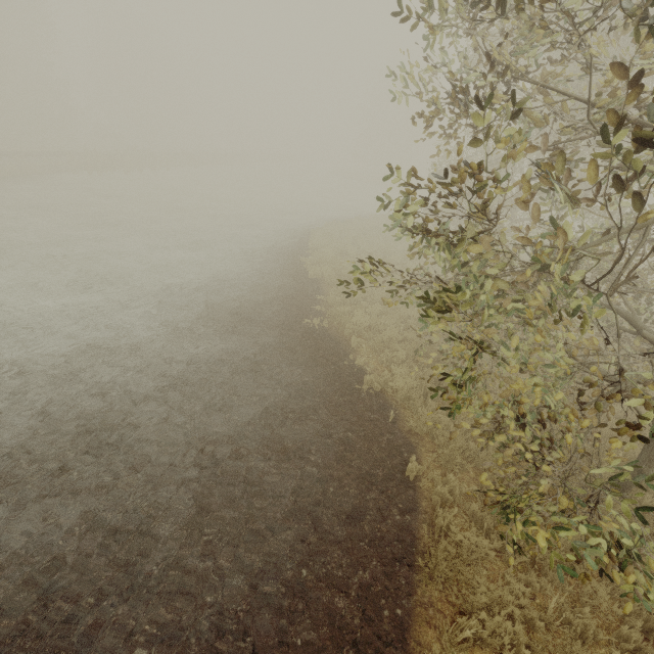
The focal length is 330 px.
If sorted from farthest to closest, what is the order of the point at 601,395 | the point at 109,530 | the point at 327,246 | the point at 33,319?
1. the point at 327,246
2. the point at 33,319
3. the point at 109,530
4. the point at 601,395

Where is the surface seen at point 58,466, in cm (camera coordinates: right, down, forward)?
(-424, 221, 517)

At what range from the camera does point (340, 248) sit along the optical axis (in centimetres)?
1543

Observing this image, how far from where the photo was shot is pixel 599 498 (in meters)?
3.37

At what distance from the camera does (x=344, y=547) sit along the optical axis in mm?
4605

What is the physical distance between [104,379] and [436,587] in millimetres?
7070

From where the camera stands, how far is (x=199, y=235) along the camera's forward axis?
54.4 ft

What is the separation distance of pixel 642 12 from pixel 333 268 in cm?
1174

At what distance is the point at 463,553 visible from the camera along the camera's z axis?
455 centimetres

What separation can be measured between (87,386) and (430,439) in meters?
7.06

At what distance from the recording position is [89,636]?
139 inches

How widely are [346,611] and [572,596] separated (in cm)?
309

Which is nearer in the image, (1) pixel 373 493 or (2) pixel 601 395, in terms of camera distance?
(2) pixel 601 395

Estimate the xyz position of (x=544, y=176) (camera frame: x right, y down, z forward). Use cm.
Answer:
(175, -121, 263)

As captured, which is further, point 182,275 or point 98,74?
point 98,74

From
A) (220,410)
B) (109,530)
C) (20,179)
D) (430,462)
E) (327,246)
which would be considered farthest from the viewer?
(20,179)

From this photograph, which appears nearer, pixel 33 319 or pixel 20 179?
pixel 33 319

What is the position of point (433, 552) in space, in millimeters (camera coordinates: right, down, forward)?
(1329, 2805, 4070)

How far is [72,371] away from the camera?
278 inches

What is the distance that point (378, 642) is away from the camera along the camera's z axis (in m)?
3.76

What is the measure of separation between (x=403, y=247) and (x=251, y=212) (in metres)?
11.5

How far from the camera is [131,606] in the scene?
380 cm
